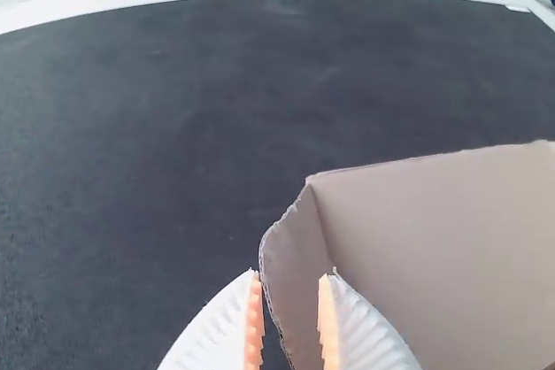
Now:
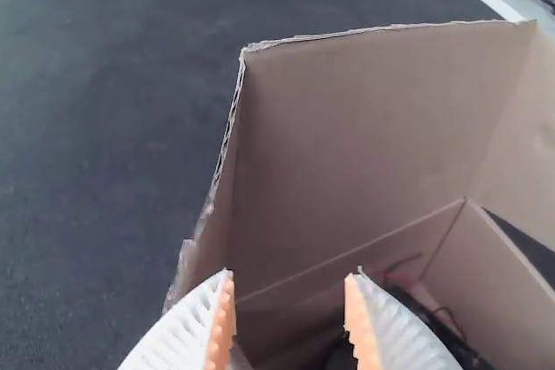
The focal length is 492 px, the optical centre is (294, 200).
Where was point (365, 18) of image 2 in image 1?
[476, 73]
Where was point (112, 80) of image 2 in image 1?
[212, 131]
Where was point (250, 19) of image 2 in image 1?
[361, 69]
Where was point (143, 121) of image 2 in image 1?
[249, 187]
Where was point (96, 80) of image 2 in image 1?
[192, 130]
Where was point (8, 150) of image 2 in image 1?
[89, 205]
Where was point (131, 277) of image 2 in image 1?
hidden
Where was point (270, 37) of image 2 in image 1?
[383, 92]
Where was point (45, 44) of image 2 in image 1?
[132, 78]
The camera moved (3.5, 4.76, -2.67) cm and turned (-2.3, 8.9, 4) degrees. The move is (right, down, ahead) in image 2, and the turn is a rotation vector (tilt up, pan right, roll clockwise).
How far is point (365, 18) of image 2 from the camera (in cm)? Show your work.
Same point in image 1: (476, 73)
Lens distortion: too large to triangulate
Estimated depth ≈ 61.5 cm
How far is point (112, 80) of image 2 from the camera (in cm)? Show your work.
Same point in image 1: (212, 131)
Lens distortion: too large to triangulate
Estimated depth ≈ 44.4 cm
